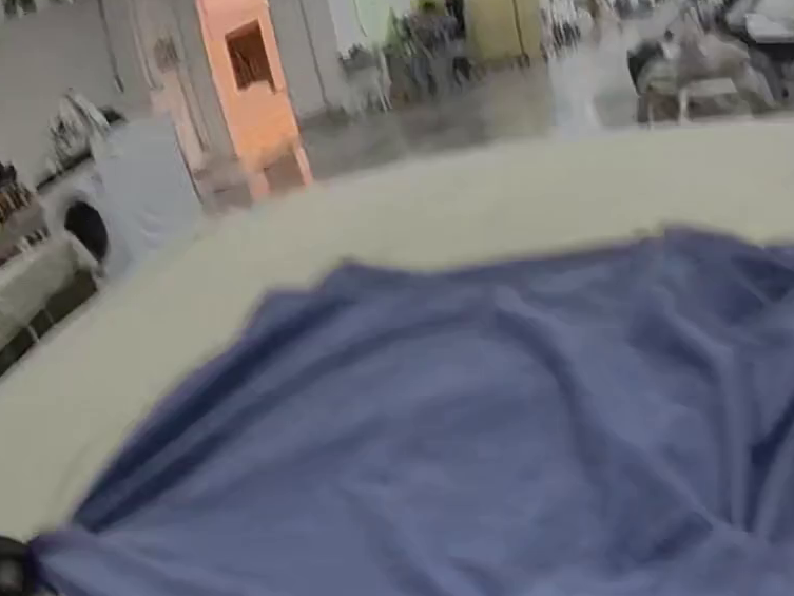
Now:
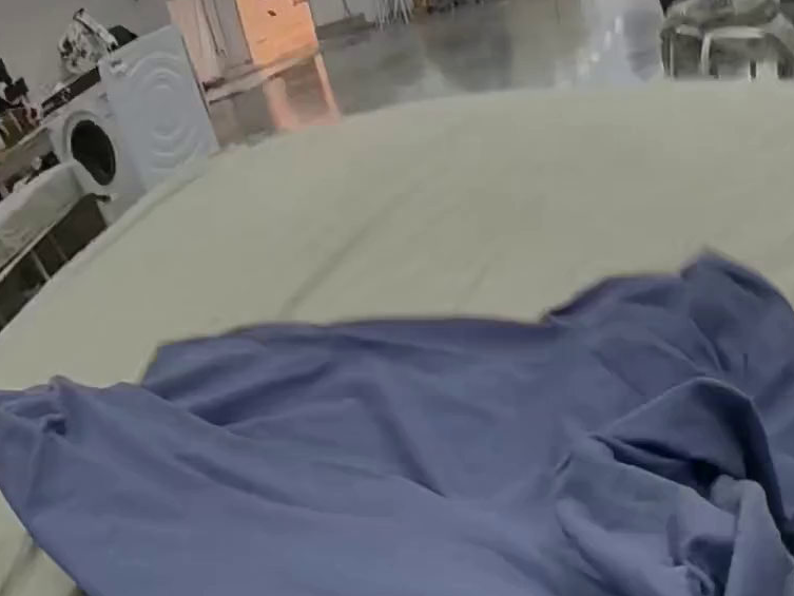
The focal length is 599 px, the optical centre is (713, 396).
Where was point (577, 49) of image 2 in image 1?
[551, 128]
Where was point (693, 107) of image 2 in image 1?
[677, 143]
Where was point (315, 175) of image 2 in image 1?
[319, 226]
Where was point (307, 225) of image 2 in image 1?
[316, 263]
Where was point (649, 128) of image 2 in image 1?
[640, 163]
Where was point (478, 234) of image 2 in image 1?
[488, 254]
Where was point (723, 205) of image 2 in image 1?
[721, 213]
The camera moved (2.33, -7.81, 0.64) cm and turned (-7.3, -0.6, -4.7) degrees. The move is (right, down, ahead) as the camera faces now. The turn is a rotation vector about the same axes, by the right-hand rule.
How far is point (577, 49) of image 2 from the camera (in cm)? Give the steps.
Match in image 1: (551, 128)
Lens distortion: too large to triangulate
Depth: about 332.9 cm
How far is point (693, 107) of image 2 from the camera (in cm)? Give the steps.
Match in image 1: (677, 143)
Lens distortion: too large to triangulate
Depth: about 82.0 cm
